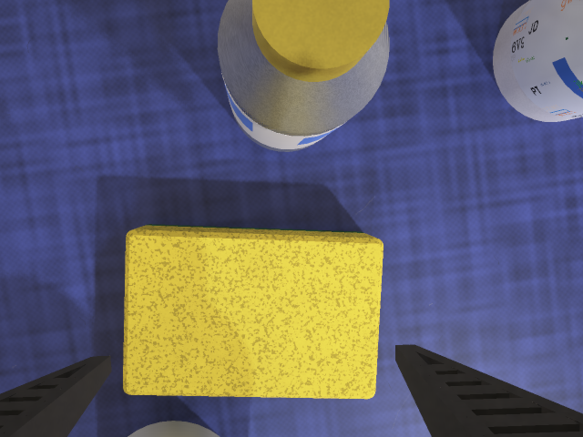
**Please tell me the depth of the spot at (510, 329) as seen from the camera. [m] Roughly is fine. Digits only.**
0.23

**Find the depth of the sponge @ (251, 312). [m] Roughly is fine. Digits only.**
0.19

**Compute the depth of the bottle @ (301, 66) in camera coordinates. [m] Roughly is fine. Digits only.**
0.10

